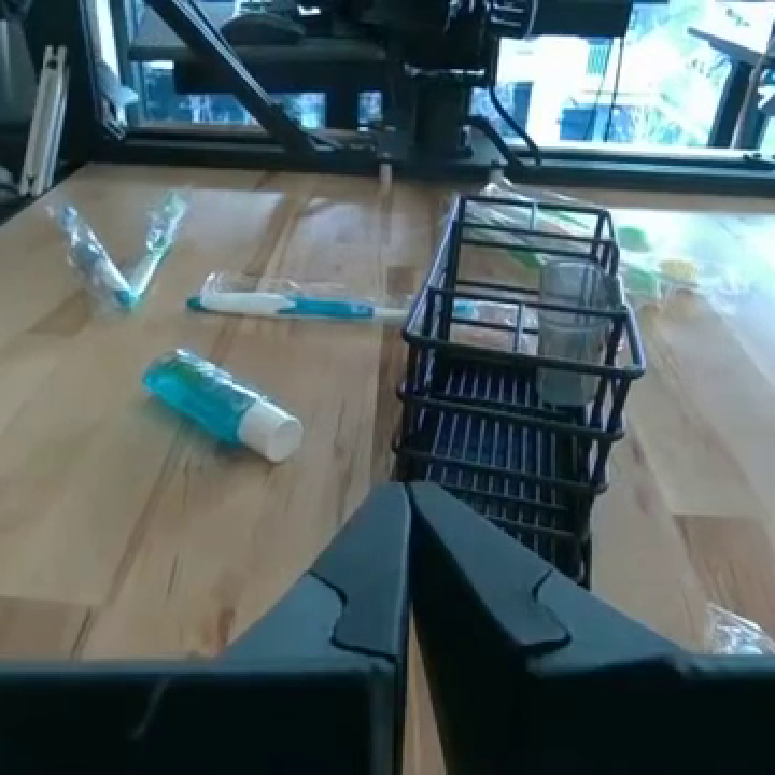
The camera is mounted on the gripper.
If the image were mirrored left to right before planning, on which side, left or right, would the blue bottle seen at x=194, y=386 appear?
Right.

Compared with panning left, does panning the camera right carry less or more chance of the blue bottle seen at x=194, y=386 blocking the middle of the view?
Less.

